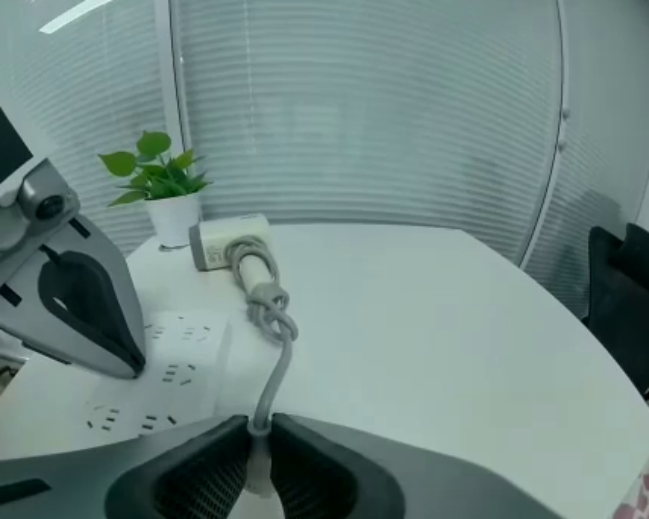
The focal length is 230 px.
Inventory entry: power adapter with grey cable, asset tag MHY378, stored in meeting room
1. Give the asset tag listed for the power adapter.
MHY378
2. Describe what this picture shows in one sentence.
A robot's gripper holds a grey cable over a white table with a power strip, a potted plant and another robotic device on it, in front of closed blinds.
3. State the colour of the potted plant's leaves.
Bright green
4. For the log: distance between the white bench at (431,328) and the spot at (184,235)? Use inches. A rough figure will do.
Around 17 inches.
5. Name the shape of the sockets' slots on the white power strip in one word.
Rectangular
